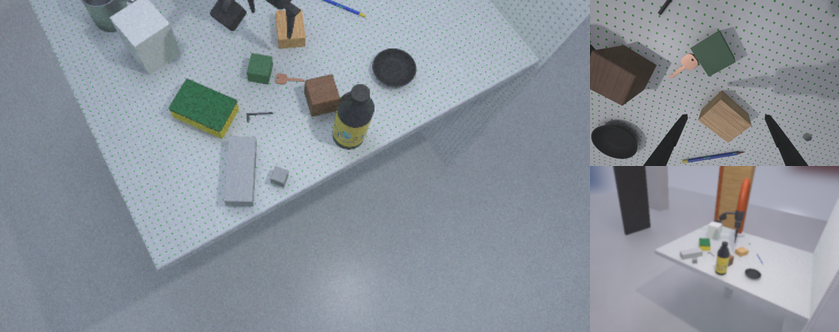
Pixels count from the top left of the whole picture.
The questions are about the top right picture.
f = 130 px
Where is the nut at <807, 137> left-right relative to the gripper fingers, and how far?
right 15.2 centimetres

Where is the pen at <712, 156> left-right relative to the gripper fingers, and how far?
left 2.9 centimetres

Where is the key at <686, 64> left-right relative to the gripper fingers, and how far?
left 6.1 centimetres

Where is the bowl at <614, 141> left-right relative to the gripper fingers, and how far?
left 22.5 centimetres

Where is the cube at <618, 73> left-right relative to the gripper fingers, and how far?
left 12.9 centimetres

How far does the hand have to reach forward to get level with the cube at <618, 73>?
~3.1 centimetres

